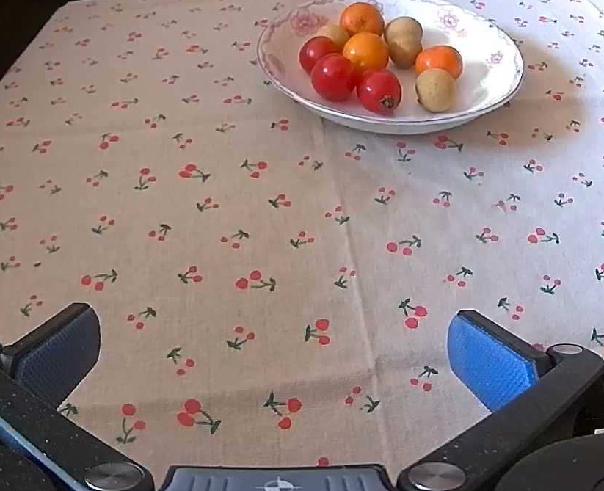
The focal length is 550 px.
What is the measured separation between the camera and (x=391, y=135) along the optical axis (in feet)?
1.133

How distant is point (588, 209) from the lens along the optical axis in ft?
0.984

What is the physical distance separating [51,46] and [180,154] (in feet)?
0.702

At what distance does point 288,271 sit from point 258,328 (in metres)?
0.036

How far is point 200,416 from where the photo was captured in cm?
22.8

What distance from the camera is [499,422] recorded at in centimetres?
7.3

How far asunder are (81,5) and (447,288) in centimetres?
45.8

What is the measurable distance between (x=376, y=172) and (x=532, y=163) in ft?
0.337

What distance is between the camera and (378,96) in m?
0.330

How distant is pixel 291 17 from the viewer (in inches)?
15.50

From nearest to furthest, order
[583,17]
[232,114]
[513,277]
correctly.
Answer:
[513,277], [232,114], [583,17]

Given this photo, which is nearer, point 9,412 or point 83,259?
point 9,412

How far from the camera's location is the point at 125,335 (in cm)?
25.2

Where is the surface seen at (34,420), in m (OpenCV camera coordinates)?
(-0.039, 0.027, 0.071)

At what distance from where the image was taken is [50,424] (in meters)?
0.071

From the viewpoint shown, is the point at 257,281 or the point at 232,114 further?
the point at 232,114

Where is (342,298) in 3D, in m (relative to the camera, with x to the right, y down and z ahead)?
(0.020, 0.026, 0.268)

